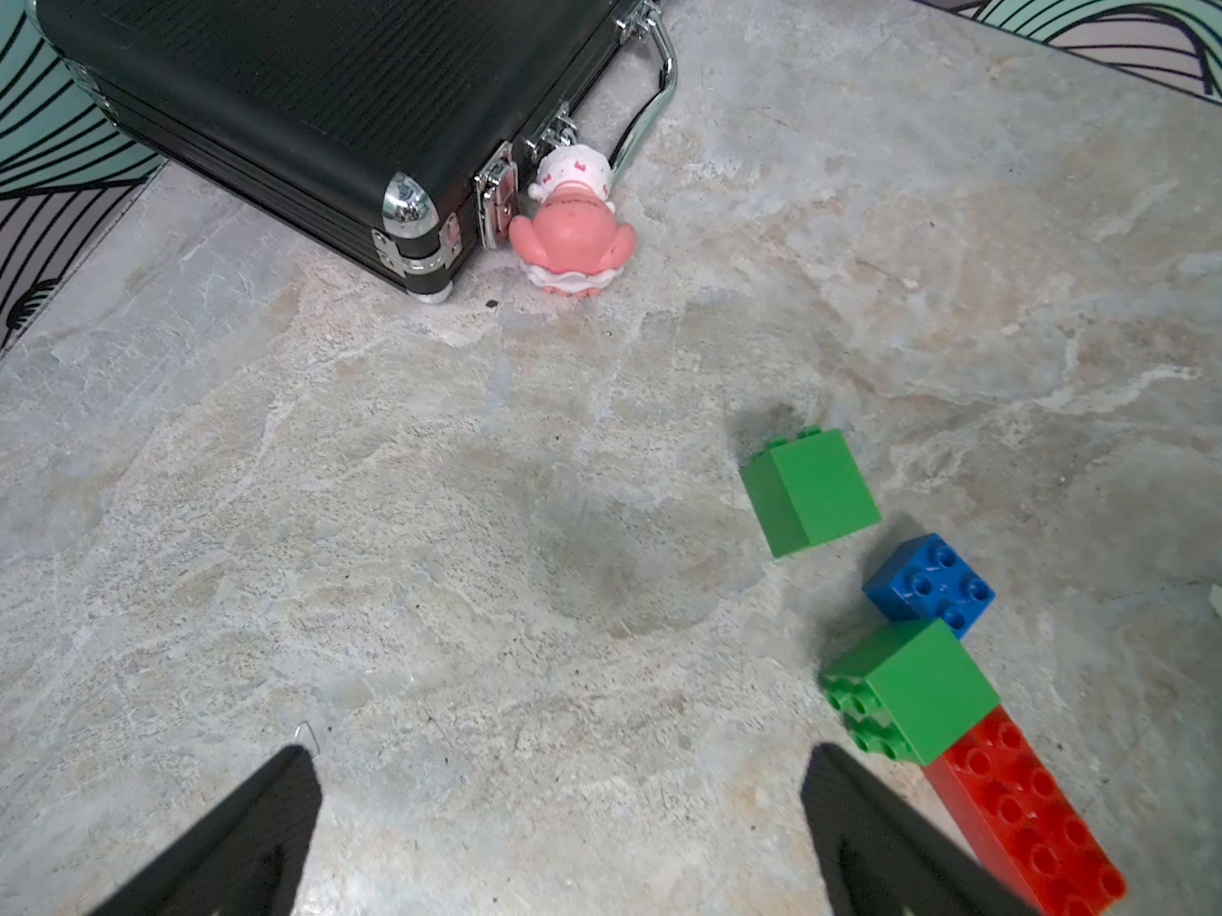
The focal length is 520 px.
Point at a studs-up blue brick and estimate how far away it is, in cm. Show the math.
Position in the image: (923, 586)
Edge pixels: (905, 619), (961, 558)
Apparent span = √((961 − 905)² + (619 − 558)²) = 83 px
Real span ≈ 3.2 cm
Depth = focal length × real span ÷ apparent span = 520 × 3.2 ÷ 83 = 20.0 cm
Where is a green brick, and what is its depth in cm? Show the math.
Position in the image: (908, 688)
Edge pixels: (851, 735), (966, 651)
Apparent span = √((966 − 851)² + (735 − 651)²) = 142 px
Real span ≈ 5.0 cm
Depth = focal length × real span ÷ apparent span = 520 × 5.0 ÷ 142 = 18.3 cm
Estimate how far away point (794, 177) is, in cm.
29.0
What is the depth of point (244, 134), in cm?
20.9
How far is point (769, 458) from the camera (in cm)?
20.9
